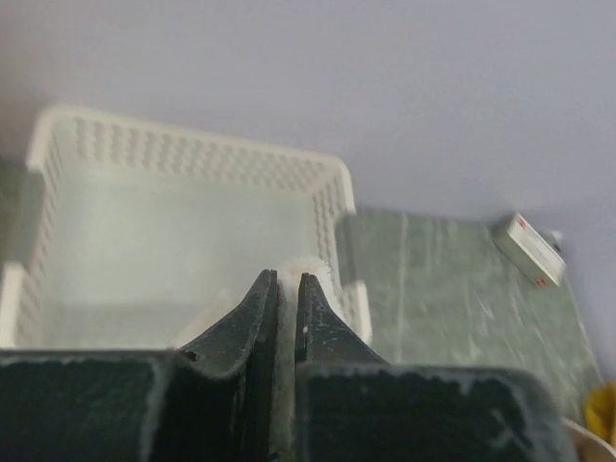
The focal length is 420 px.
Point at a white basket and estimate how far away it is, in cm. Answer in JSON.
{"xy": [177, 209], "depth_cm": 44.4}
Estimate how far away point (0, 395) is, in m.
0.03
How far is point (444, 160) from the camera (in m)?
0.49
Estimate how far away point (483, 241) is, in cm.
64.4
